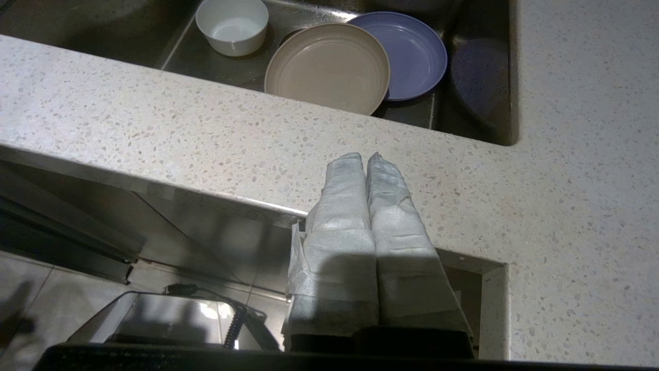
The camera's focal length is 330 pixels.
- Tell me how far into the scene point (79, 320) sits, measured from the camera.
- Its depth is about 1.016 m.
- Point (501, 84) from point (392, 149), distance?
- About 0.168 m, straight-line.
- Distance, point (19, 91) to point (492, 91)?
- Estimated: 0.450 m.
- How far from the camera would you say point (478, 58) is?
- I'd estimate 0.432 m.
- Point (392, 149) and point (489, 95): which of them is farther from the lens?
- Probably point (489, 95).
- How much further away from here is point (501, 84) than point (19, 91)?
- By about 0.073 m.
